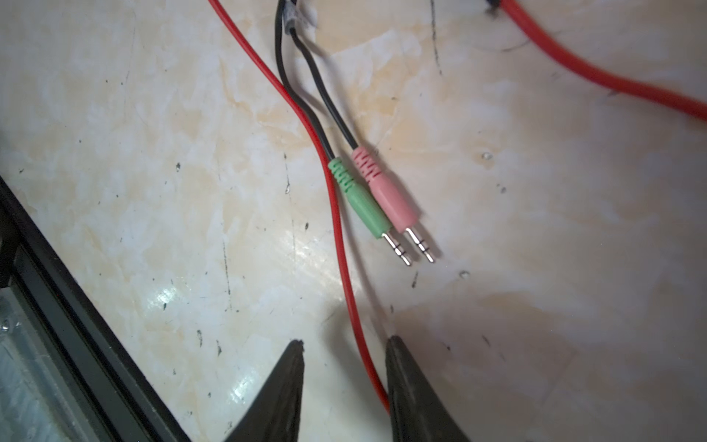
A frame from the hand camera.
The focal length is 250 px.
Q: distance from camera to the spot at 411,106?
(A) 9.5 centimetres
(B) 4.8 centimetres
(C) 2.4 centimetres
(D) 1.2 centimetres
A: A
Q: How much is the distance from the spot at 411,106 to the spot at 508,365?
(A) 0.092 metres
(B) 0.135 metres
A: A
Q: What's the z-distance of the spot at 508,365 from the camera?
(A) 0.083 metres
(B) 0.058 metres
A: A
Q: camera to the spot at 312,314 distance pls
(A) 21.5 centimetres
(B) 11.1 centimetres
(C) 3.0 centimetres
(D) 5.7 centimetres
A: B
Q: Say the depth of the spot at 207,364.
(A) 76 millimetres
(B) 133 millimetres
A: B
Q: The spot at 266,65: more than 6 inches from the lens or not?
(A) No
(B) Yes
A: A
